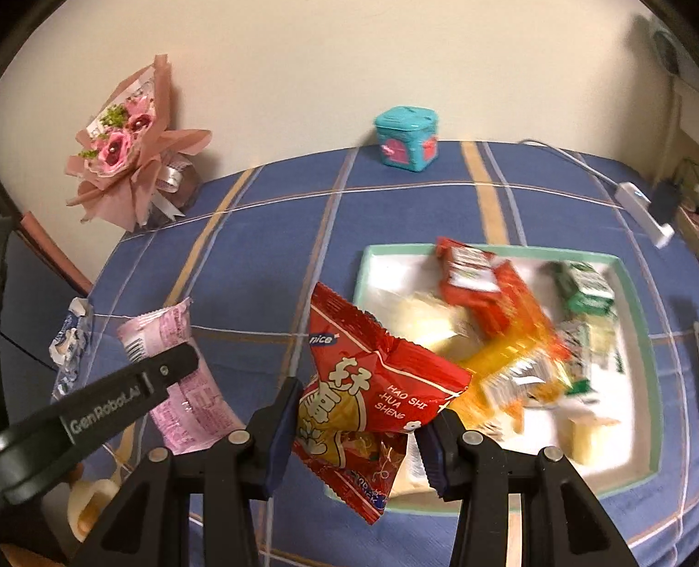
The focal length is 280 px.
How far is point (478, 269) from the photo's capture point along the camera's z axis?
0.710ft

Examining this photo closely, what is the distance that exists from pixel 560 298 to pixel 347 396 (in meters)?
0.25

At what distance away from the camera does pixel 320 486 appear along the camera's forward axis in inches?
7.18

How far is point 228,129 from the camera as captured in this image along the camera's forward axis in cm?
48.5

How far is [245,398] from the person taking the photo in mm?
246

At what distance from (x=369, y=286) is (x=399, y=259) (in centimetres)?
4.9

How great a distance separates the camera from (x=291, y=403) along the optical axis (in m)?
0.09

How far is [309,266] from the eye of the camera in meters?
0.33

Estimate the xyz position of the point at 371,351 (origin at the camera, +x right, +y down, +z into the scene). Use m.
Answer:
(0.007, 0.022, 0.092)

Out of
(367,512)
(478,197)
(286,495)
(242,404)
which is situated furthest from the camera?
(478,197)

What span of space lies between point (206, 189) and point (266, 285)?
0.39 metres

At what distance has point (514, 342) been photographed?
152mm

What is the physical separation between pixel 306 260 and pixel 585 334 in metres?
0.30

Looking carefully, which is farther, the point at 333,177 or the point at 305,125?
the point at 305,125

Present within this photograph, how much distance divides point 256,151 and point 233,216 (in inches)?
7.15

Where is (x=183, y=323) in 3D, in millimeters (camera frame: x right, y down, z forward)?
(-108, 24, 160)

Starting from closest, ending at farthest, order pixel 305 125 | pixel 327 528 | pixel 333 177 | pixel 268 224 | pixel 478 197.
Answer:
pixel 327 528 < pixel 478 197 < pixel 268 224 < pixel 333 177 < pixel 305 125

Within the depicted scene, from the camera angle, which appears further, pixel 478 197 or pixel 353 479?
pixel 478 197

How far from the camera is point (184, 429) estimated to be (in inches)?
4.86

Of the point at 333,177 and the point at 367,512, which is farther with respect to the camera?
the point at 333,177

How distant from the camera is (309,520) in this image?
6.45 inches

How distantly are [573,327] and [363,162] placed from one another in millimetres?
396

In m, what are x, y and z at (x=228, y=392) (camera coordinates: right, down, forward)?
(-0.124, 0.109, 0.253)
